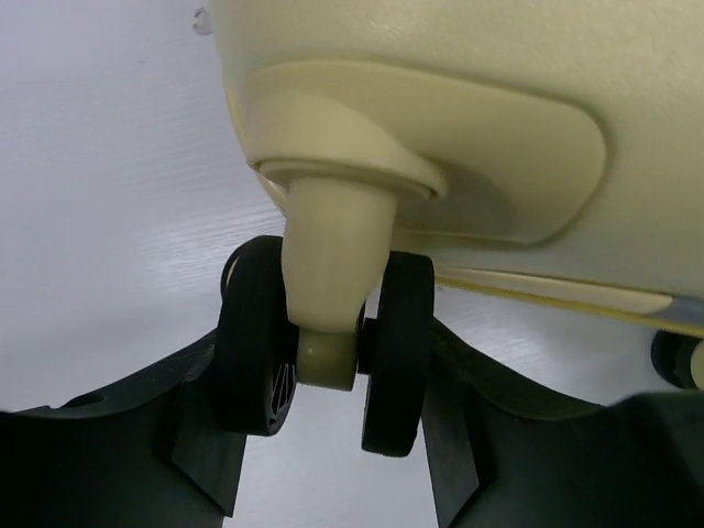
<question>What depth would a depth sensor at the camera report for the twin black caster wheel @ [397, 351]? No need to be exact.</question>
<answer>10 centimetres</answer>
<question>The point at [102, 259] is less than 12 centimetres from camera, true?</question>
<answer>No</answer>
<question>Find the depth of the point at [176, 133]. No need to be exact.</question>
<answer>27 centimetres</answer>
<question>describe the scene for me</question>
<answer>Close-up of a cream plastic body with a cream stem that has a black wheel on each side, sitting between two dark gripper fingers. Behind it is a pale, whitish surface. Part of another black and cream piece shows at the right edge.</answer>
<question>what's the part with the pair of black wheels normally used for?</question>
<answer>letting something roll around</answer>
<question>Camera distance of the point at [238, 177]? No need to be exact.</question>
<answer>28 centimetres</answer>
